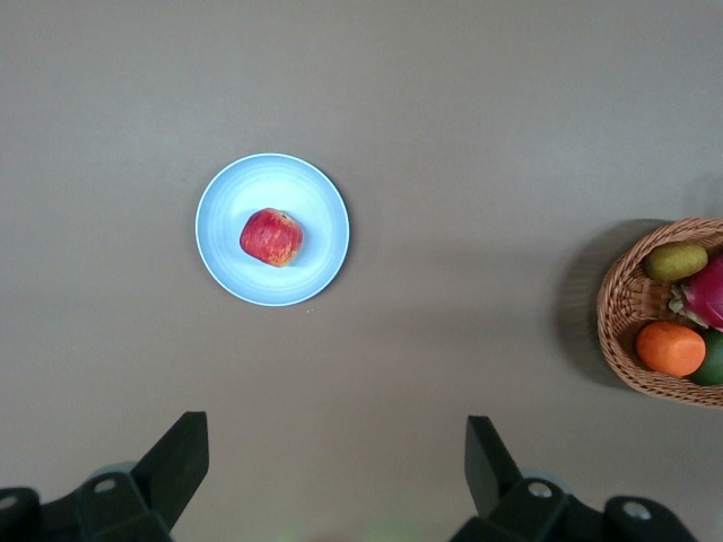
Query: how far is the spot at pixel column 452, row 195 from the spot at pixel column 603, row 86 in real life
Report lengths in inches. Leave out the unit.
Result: 9.5
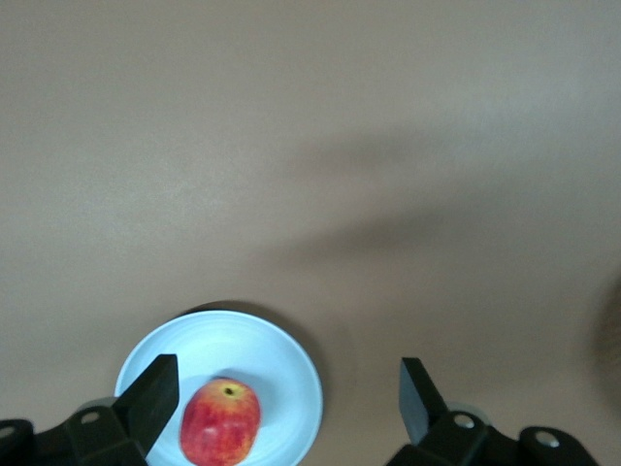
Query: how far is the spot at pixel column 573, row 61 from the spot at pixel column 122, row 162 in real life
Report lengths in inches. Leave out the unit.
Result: 17.3
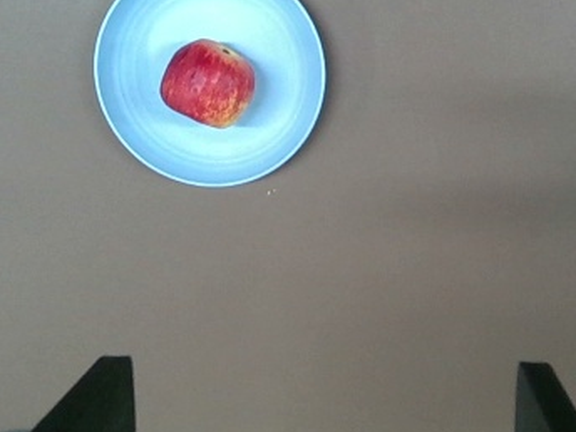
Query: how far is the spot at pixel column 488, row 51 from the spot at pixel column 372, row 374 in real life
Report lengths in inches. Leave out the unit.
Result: 13.2
